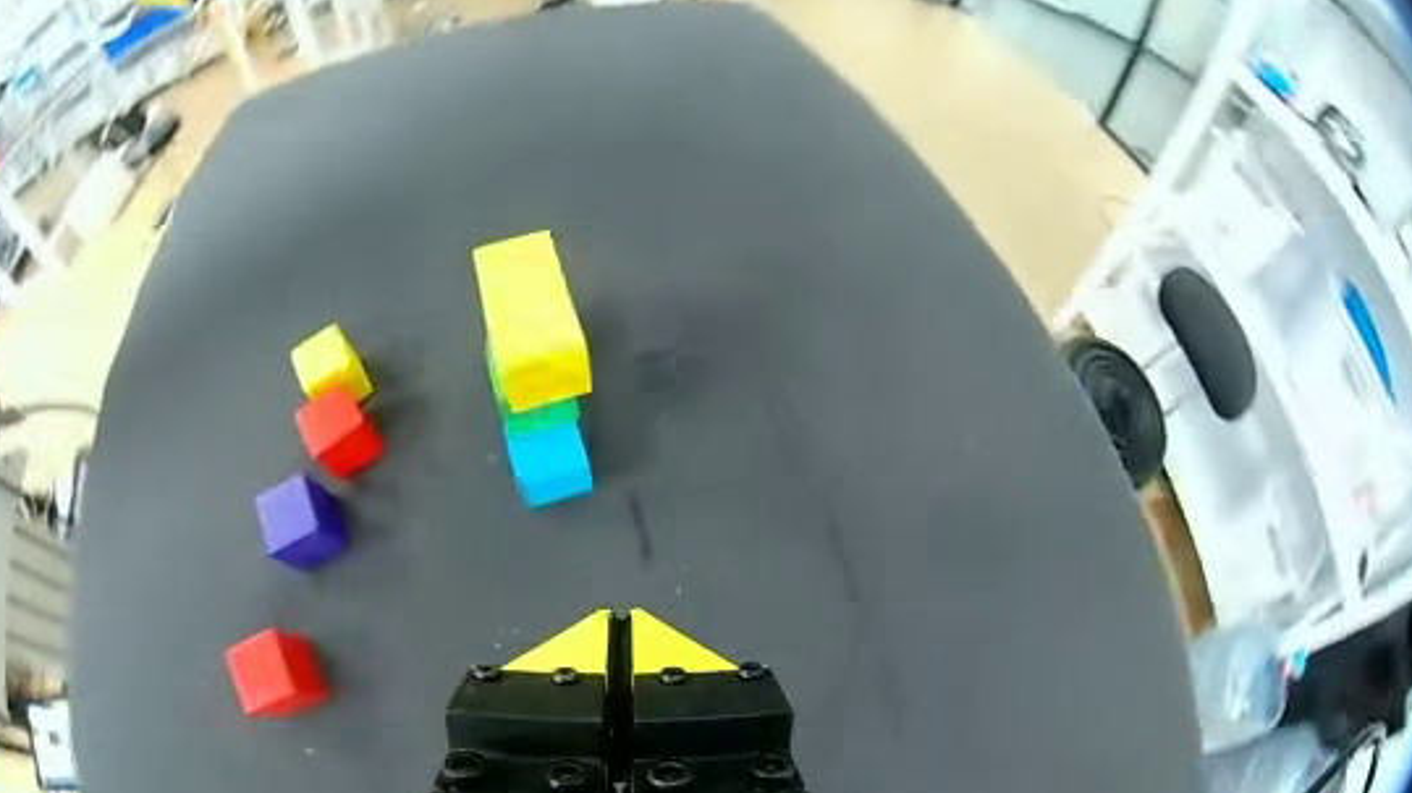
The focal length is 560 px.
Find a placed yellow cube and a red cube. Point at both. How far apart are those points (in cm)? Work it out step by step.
Placed yellow cube: pixel (538, 349), depth ~ 17.5 cm
Red cube: pixel (341, 435), depth ~ 22.6 cm
Gap in the image plane ~ 10.7 cm
Depth gap = 22.6 - 17.5 = 5.1 cm
Total distance = sqrt(gap in the image plane**2 + depth gap**2) = sqrt(10.7**2 + 5.1**2) = 11.9 cm
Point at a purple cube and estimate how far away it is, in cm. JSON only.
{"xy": [299, 514], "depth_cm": 20.7}
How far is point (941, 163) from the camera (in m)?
1.605
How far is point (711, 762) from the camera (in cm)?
6.6
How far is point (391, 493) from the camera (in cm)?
24.5
